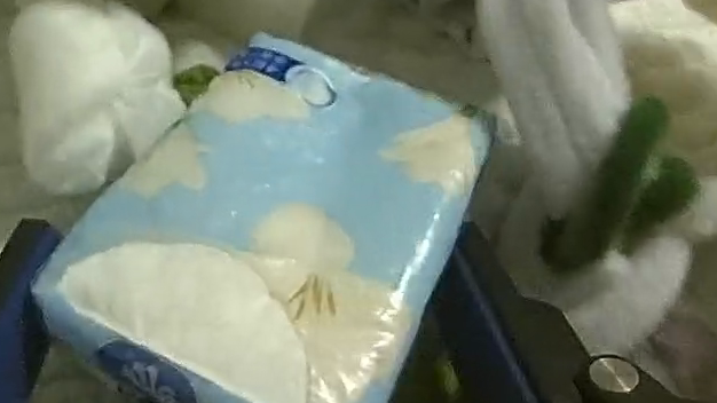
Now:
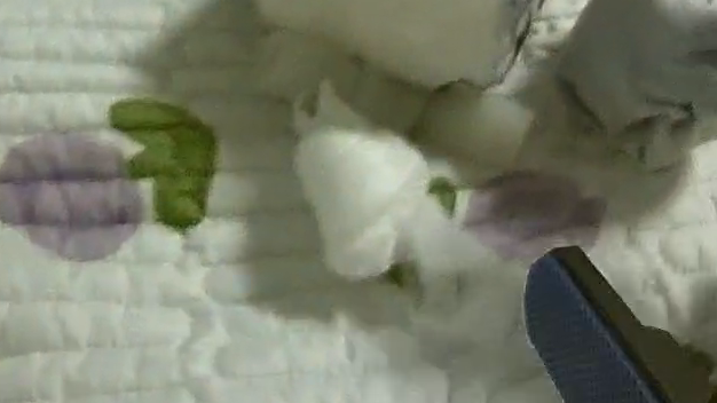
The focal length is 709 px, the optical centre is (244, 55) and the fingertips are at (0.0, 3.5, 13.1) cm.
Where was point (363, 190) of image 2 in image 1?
[72, 78]
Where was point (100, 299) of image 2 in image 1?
out of view
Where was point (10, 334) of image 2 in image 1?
out of view
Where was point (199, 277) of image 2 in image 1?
out of view
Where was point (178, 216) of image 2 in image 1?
out of view
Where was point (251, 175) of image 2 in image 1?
out of view
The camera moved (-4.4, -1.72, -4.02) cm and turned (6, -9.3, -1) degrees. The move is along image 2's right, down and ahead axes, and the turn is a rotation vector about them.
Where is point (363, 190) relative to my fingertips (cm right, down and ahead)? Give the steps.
Match in image 1: (72, 78)
Lens distortion: small
Corrected for the turn = (72, 78) rotated by (-6, 9.3, 1) degrees = (188, 149)
Disparity in x = 188 - 363 = -175 px
Pixels from centre = 188 - 244 = -56 px
Depth = (focal length * move right - pixels from centre * move ahead) / disparity = (709 * (-4.4) - (-56) * (-4.02)) / (-175) = (-3119.6 - 225.12) / (-175) = -3344.72 / (-175) = 19.1 cm
Right of the camera = (x - centre x) * depth / focal length = (363 - 244) * 19.1 / 709 = 3.2 cm
Down from the camera = (y - centre y) * depth / focal length = (190 - 55) * 19.1 / 709 = 3.6 cm
Offset = (right, down, depth) - fingertips = (3.2, 3.6, 19.1) - (0.0, 3.5, 13.1) = (3.2, 0.1, 6.0) cm
Between the fingers? no
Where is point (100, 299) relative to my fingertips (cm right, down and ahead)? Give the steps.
Match in image 1: out of view, so can't triangulate
Depth ~ 18.8 cm
Right of the camera ~ -4.0 cm
Down from the camera ~ 6.8 cm
Offset = (right, down, depth) - fingertips = (-4.0, 6.8, 18.8) - (0.0, 3.5, 13.1) = (-4.0, 3.3, 5.7) cm
Between the fingers? no
